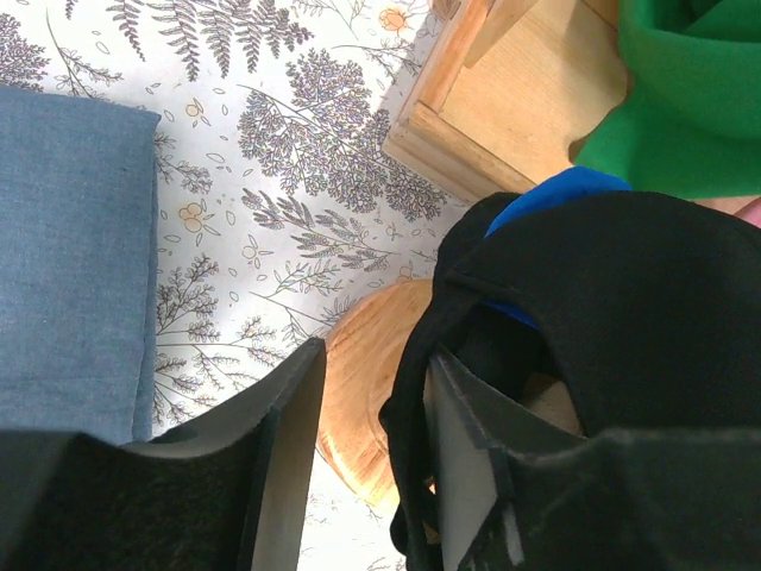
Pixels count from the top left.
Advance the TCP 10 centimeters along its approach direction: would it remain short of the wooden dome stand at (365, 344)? No
